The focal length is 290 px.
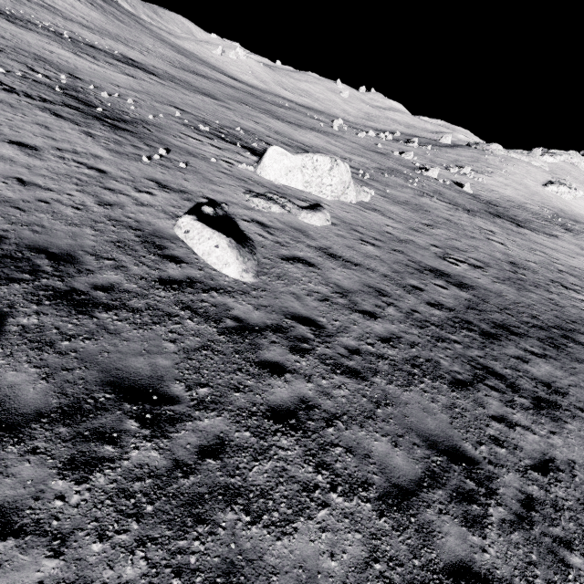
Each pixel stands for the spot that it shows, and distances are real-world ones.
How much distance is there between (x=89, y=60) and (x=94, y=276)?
30.2m

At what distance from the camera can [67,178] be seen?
9.25 m

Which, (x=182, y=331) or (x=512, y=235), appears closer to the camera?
(x=182, y=331)

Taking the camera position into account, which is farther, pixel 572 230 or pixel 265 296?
pixel 572 230

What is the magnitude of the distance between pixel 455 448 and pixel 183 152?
16.4 m

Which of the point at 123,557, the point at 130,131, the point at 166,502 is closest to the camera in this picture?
the point at 123,557

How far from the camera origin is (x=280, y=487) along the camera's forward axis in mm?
4125

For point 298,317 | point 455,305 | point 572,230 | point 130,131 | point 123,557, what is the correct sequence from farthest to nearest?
1. point 572,230
2. point 130,131
3. point 455,305
4. point 298,317
5. point 123,557

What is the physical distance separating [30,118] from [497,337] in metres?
20.2

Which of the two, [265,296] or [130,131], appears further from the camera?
[130,131]

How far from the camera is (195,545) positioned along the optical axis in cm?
333

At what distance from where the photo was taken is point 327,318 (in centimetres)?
798

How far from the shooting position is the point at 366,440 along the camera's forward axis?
17.2ft

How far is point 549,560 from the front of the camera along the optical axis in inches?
182

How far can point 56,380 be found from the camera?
4285mm

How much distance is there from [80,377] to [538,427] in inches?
395

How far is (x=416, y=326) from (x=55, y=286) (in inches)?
370

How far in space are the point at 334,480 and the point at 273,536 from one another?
1.22 metres

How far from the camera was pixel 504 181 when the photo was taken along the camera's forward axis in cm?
6406

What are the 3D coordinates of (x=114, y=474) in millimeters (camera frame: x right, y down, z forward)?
(-2189, 2257, 3602)

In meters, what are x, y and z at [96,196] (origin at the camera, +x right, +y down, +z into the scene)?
(-6.04, -2.94, 9.01)

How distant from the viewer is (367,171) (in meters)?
31.7

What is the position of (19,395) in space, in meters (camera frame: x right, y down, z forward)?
(-3.69, 1.40, 3.96)
